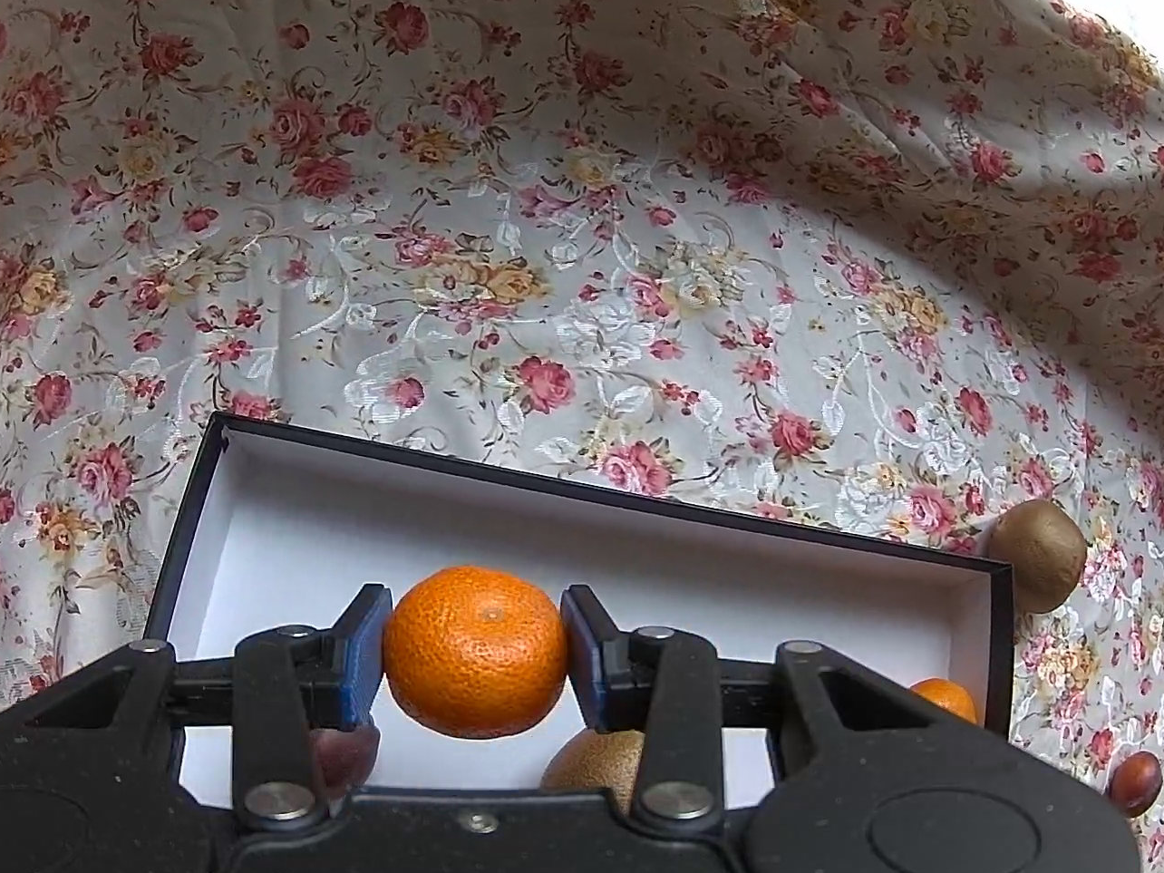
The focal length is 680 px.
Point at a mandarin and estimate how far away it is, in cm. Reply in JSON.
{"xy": [472, 639], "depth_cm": 11.9}
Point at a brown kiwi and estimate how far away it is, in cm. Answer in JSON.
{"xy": [1031, 538], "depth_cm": 22.3}
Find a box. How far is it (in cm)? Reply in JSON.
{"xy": [291, 517], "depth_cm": 24.7}
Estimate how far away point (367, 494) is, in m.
0.250
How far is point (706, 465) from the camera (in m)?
0.265
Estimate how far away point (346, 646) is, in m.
0.108
